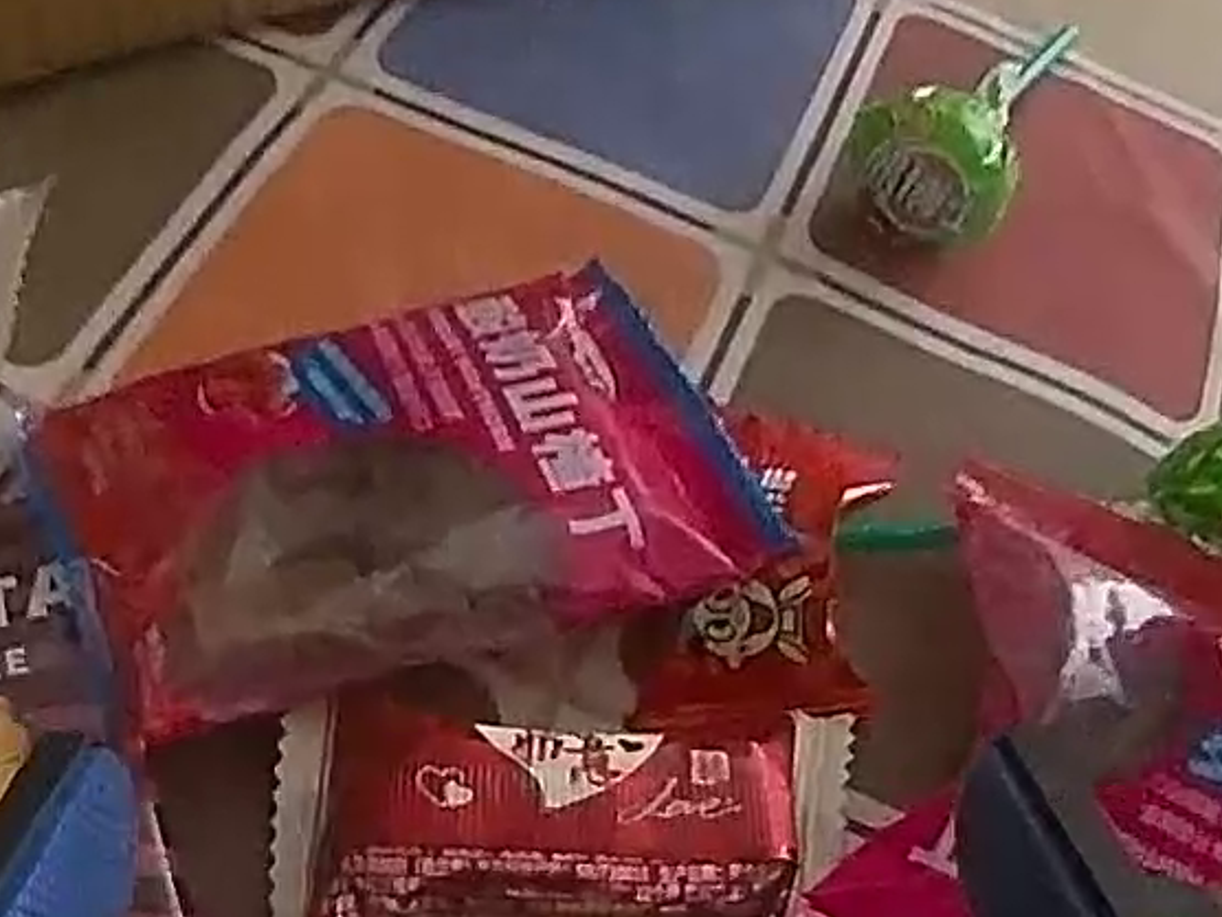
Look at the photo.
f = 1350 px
If the robot was trying to centre the red crinkly foil snack packet at x=289, y=526, did its aim overshoot to the left? No.
If a marble started at the red crinkly foil snack packet at x=289, y=526 and rolled straight toward the left edge of the photo, would it cross the photo's centre line? No.
